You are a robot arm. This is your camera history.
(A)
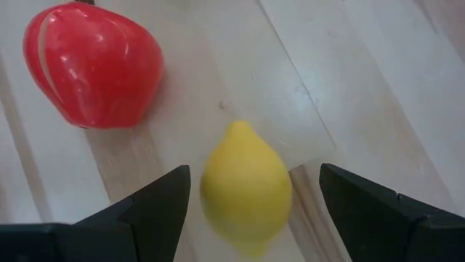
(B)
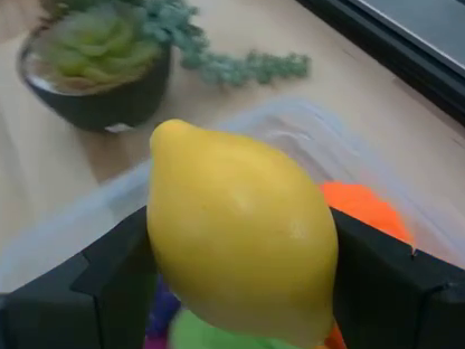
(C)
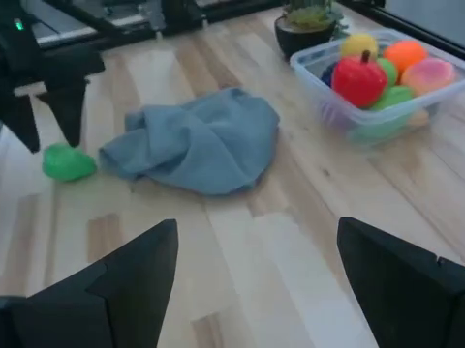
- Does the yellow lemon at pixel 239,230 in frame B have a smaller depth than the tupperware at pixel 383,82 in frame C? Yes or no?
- Yes
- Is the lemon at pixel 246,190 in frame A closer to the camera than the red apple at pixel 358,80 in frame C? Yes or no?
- Yes
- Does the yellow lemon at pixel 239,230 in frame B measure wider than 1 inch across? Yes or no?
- Yes
